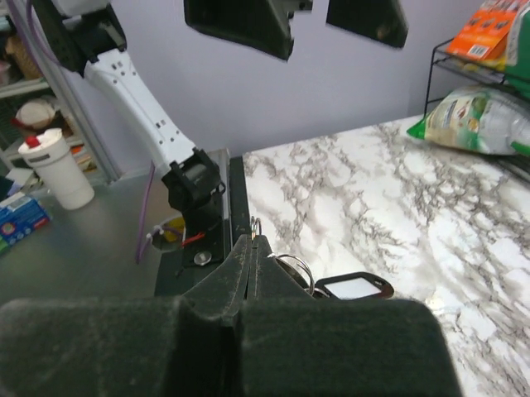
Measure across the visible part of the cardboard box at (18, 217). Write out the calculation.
Physical size ≈ 8.9 cm
Edges: (7, 199), (29, 234)
Size in pixels = √((29 - 7)² + (234 - 199)²) = 41 px
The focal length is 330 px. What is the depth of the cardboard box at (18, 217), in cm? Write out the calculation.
Distance from the camera = focal length × physical size / size in pixels = 330 × 8.9 / 41 = 71.6 cm
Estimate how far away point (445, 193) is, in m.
0.574
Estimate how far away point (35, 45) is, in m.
0.626
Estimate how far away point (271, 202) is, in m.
0.644
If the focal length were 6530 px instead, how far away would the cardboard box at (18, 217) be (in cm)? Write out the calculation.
Distance from the camera = focal length × physical size / size in pixels = 6530 × 8.9 / 41 = 1417.5 cm
